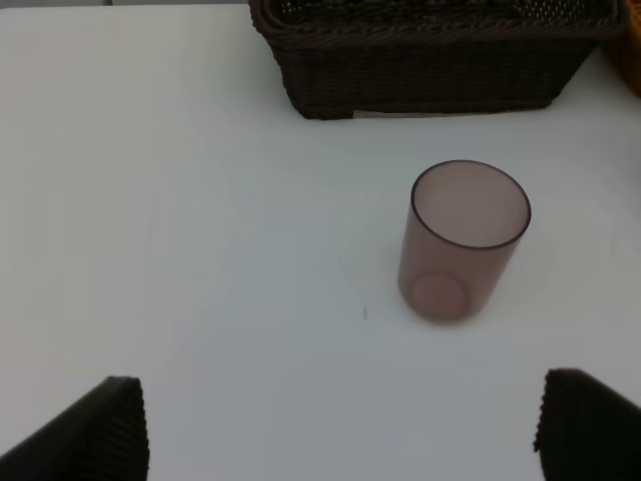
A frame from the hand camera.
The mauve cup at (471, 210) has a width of 0.062m.
